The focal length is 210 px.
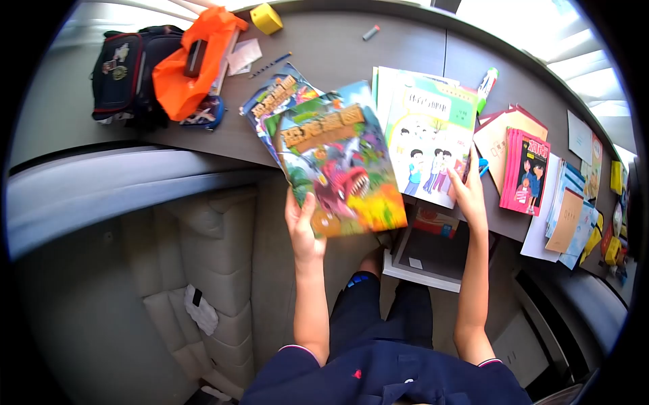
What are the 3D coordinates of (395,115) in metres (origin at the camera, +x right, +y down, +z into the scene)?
(0.141, -0.191, 0.373)

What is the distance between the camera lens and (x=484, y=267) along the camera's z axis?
301 mm

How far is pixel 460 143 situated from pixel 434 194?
125 millimetres

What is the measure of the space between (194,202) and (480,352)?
50.45 inches

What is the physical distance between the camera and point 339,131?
0.290 m

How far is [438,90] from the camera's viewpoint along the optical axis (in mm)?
332

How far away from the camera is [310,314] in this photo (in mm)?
384

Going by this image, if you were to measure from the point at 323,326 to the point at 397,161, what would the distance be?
0.383 meters

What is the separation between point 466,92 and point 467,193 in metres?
0.224

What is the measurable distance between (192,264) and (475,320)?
71.03 inches

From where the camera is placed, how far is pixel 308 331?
0.384m

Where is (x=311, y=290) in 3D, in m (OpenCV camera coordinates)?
(-0.026, 0.155, 0.379)

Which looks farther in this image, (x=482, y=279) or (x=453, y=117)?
(x=453, y=117)

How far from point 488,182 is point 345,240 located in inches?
35.40

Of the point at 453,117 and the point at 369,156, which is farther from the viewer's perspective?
the point at 453,117

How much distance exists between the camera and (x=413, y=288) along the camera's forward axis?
0.659m

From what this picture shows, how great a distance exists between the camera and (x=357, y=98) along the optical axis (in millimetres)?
265

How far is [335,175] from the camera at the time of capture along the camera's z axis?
0.322 metres

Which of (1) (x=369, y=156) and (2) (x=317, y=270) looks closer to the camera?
(1) (x=369, y=156)

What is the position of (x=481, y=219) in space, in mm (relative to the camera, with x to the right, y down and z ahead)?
(287, 19, 303)

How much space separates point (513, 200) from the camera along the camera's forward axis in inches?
12.96
